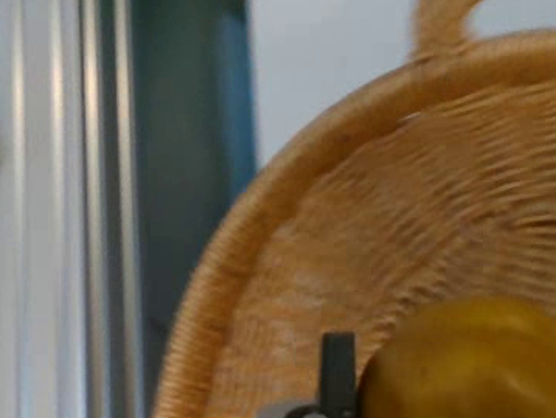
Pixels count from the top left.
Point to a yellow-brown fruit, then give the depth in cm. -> x=491, y=414, 15.1 centimeters
